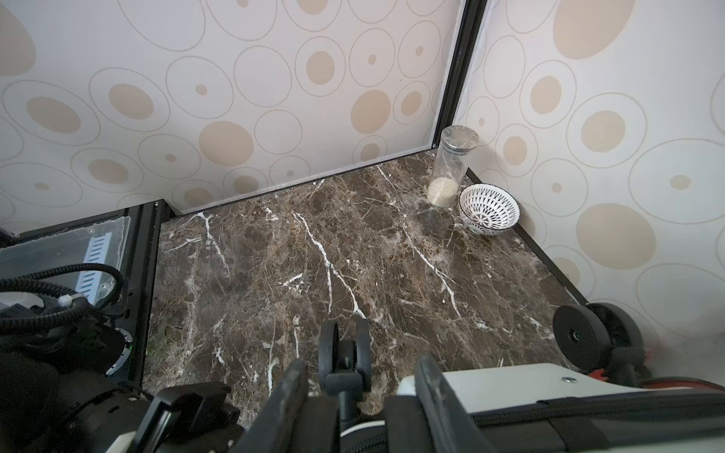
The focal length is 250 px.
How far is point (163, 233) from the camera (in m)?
0.531
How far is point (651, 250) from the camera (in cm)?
37.2
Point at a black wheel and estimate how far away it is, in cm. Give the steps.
Location: (580, 331)
Edges: (558, 346), (605, 327)
Span in pixels = sqrt((605 - 558)^2 + (346 - 327)^2) = 51 px
Physical span ≈ 4.9 cm
Distance from the camera = focal length * physical span / span in pixels = 250 * 4.9 / 51 = 24.0 cm
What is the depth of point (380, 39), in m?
0.512
